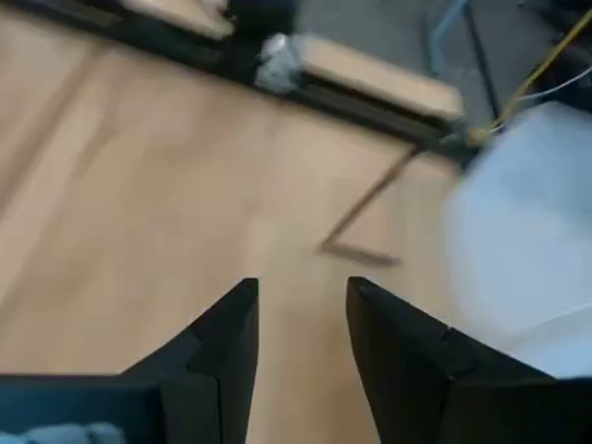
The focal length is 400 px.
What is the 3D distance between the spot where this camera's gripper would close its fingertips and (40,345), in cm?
31.4

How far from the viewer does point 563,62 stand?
295.5 centimetres

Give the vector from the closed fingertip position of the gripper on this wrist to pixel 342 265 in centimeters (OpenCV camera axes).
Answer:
(5.2, 3.2, 36.4)

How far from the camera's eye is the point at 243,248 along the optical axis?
43.9cm

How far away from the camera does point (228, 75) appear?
1.846ft

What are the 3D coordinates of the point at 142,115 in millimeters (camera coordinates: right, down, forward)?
(-193, -134, 485)

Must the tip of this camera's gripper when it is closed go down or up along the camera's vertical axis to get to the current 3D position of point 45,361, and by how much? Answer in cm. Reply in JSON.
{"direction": "down", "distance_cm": 9.8}

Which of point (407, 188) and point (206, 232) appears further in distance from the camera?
point (407, 188)

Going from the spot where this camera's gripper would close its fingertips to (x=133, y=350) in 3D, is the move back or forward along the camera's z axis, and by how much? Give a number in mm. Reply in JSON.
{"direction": "forward", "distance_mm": 234}

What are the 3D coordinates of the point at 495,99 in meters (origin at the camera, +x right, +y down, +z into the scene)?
(1.219, -0.756, 2.551)

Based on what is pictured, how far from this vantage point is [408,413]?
7.2 cm

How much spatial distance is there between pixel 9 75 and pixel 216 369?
21.54 inches

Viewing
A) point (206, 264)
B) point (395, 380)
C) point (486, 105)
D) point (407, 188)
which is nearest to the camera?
point (395, 380)

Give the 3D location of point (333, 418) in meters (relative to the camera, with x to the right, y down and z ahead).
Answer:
(0.035, 0.186, 0.378)

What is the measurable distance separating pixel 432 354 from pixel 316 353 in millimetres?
359

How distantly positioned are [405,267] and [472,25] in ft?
10.405

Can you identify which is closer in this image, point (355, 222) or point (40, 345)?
point (40, 345)

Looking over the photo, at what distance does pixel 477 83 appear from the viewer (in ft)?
8.501

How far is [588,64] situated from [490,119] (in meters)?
1.146

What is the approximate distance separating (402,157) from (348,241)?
0.189m

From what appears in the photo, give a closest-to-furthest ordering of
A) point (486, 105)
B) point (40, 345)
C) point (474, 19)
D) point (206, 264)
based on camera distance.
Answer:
1. point (40, 345)
2. point (206, 264)
3. point (486, 105)
4. point (474, 19)

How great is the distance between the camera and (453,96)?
74.0 cm

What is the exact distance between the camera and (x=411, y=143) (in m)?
0.637

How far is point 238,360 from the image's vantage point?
0.227ft

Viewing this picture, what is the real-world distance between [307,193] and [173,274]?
204 mm

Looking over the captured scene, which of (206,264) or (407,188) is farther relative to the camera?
(407,188)

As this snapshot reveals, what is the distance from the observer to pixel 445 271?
525mm
